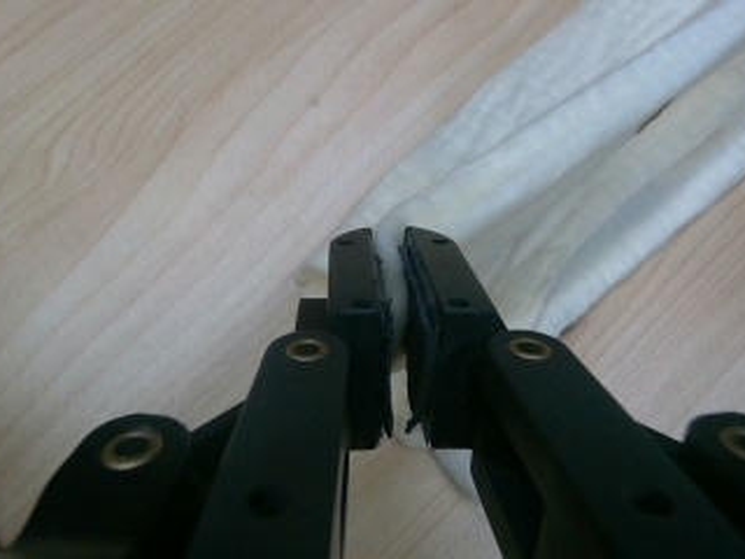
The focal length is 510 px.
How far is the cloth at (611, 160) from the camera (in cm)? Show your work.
Real size ≈ 7.8 cm
Opposite edges: (523, 56), (672, 232)
Apparent size = √((672 - 523)² + (232 - 56)²) = 231 px
Distance = focal length × real size / apparent size = 510 × 7.8 / 231 = 17.2 cm
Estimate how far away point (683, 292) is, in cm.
15.1
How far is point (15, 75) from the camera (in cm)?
18.7
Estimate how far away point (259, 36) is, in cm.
18.9
